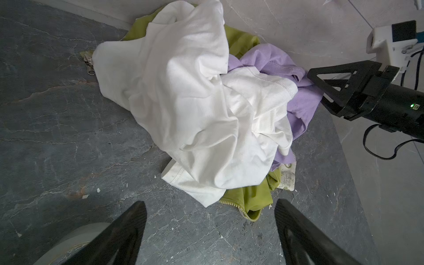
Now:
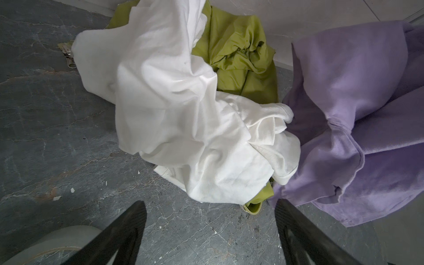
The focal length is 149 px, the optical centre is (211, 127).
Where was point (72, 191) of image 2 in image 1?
[98, 190]
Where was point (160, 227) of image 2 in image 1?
[172, 229]
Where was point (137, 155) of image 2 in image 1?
[154, 160]
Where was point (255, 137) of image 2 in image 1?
moved
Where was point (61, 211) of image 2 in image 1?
[89, 208]
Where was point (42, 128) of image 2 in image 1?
[75, 133]
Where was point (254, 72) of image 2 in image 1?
hidden
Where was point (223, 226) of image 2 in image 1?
[228, 231]
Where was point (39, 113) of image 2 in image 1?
[73, 119]
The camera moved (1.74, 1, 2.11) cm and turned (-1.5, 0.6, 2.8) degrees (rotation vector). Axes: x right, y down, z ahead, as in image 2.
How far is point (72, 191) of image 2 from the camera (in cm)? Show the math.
Same point in image 1: (98, 190)
Lens distortion: small, but non-square pixels can throw off triangulation
Estimated depth ≈ 18.0 cm
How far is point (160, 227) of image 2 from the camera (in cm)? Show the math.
Same point in image 1: (172, 229)
Lens distortion: small, but non-square pixels can throw off triangulation
Estimated depth ≈ 21.4 cm
